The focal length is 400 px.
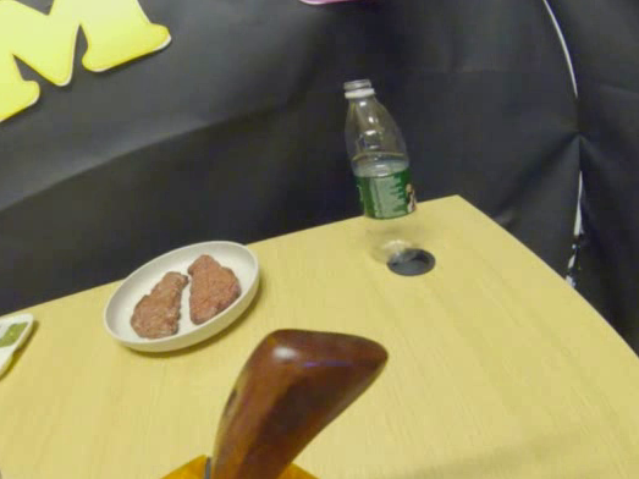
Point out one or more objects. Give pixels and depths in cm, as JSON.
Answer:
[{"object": "wooden spoon", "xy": [277, 408], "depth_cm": 7.4}]

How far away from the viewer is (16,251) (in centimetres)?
57.0

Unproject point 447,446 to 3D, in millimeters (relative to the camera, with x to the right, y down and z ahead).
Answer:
(95, 149, 220)

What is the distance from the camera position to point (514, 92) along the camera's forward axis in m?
0.654

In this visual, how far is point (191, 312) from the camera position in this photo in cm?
41.2

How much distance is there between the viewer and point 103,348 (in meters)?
0.394

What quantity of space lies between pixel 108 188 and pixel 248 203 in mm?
239

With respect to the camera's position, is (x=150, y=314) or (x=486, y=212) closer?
(x=150, y=314)

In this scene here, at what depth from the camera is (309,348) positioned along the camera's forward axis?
0.076 m

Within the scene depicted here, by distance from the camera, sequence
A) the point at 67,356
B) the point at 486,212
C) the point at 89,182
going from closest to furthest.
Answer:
the point at 67,356, the point at 89,182, the point at 486,212

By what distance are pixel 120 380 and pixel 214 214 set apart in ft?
1.205

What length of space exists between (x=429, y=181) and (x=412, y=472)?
57.9 centimetres

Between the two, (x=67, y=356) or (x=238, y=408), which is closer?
(x=238, y=408)

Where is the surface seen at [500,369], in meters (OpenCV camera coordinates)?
(0.149, 0.106, 0.272)

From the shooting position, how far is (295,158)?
0.630m

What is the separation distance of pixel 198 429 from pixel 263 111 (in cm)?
52.0

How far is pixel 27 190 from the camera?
545 mm

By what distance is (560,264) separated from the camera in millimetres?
833
